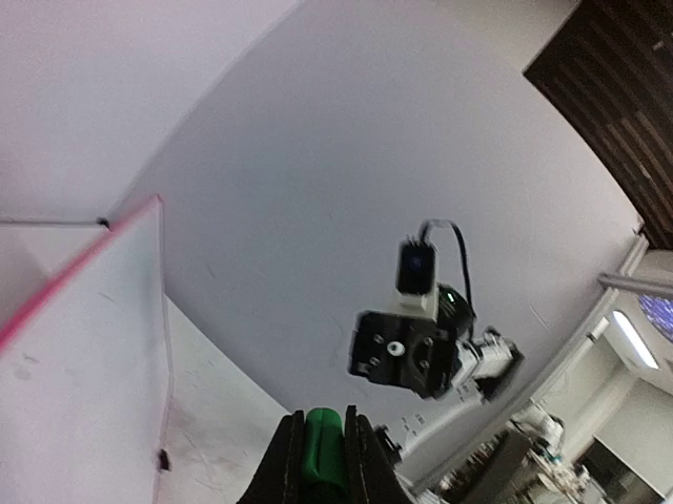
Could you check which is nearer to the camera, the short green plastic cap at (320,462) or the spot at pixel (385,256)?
The short green plastic cap at (320,462)

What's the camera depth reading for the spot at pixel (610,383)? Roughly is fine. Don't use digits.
Three thousand five hundred seventy-five millimetres

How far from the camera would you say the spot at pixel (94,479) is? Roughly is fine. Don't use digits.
One hundred seventy-three millimetres

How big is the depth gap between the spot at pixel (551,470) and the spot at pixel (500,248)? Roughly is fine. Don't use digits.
One thousand three hundred seventy-seven millimetres

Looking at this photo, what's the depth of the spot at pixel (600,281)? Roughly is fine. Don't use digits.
Seven hundred two millimetres

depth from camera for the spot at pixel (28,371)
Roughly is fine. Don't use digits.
One hundred fifteen millimetres

